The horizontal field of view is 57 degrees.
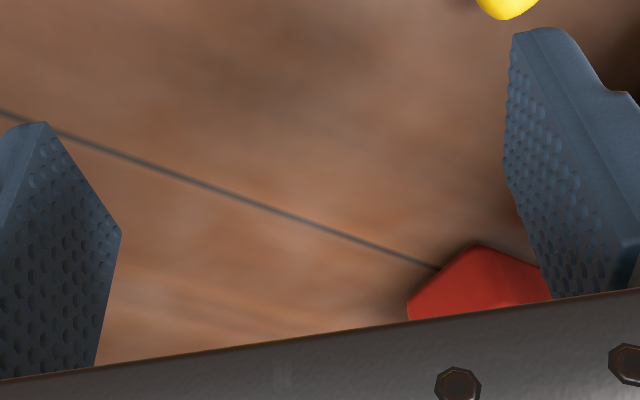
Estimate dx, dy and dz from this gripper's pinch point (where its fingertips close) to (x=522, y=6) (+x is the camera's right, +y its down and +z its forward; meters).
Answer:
(0.058, -0.037, 0.018)

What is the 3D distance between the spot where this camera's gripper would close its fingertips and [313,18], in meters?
0.05

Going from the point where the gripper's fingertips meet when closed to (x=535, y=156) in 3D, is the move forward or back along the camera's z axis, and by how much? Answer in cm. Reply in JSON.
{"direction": "back", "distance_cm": 2.0}

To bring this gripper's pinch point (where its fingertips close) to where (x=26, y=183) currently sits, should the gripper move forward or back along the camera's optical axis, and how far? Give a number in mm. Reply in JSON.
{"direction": "back", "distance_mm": 20}

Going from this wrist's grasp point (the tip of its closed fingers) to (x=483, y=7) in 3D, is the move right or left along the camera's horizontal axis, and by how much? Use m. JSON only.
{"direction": "right", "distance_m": 0.049}

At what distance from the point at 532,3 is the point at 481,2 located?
0.041 ft

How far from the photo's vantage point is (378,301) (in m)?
0.26

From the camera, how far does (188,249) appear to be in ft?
0.73

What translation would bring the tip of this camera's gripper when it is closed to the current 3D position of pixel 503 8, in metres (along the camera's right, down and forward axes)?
(0.053, -0.036, 0.018)

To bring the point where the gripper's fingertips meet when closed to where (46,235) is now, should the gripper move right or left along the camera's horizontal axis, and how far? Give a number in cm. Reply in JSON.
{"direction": "left", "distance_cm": 4.6}

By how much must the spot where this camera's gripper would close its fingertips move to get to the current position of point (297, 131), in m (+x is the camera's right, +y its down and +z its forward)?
(-0.001, -0.010, 0.059)

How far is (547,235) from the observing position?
0.365ft

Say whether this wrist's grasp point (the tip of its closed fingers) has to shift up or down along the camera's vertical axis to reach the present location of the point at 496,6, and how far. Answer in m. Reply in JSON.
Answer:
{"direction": "up", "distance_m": 0.037}

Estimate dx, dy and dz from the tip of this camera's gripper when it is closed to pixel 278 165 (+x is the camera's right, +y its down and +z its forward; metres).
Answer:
(-0.008, 0.000, 0.068)

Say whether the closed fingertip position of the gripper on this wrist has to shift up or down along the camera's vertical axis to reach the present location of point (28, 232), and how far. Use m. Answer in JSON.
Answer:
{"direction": "down", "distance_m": 0.018}

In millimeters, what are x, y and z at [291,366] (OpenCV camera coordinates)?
(-3, 19, 66)

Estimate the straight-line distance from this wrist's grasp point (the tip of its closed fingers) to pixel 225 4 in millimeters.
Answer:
51

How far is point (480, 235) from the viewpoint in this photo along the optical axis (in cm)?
24.0
